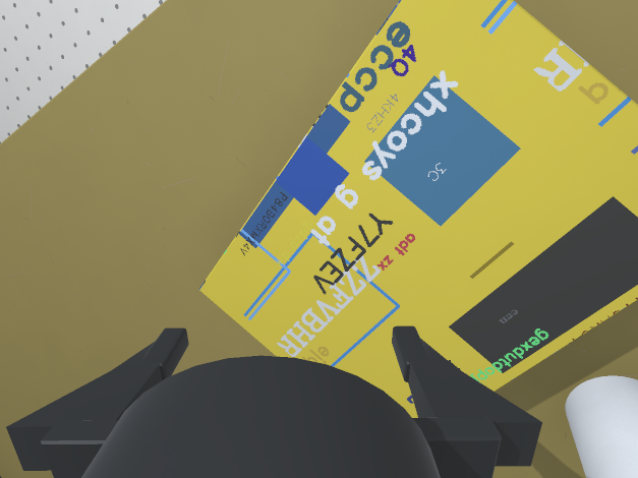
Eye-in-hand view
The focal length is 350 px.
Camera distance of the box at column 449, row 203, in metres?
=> It's about 0.156 metres away.
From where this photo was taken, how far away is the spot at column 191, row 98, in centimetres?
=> Approximately 20.8 centimetres.
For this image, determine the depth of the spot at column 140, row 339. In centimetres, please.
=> 28.7 centimetres.
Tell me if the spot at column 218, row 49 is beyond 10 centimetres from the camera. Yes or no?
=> yes
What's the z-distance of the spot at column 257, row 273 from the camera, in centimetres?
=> 19.7 centimetres, roughly.
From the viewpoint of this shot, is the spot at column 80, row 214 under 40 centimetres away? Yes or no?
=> yes
